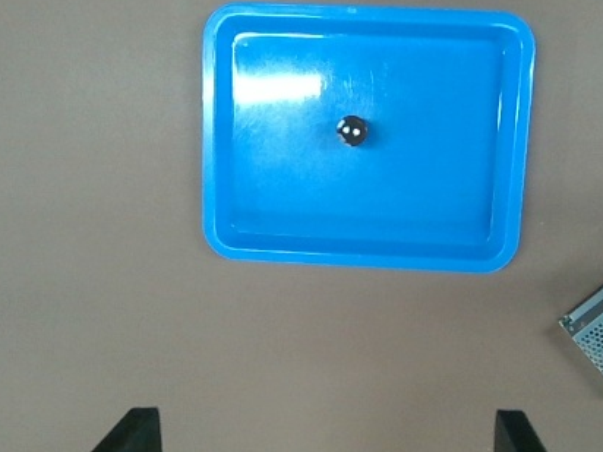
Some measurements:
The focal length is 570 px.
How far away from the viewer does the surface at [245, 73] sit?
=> 0.609 meters
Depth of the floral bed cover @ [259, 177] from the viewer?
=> I can't see the floral bed cover here.
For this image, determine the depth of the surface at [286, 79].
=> 0.604 meters
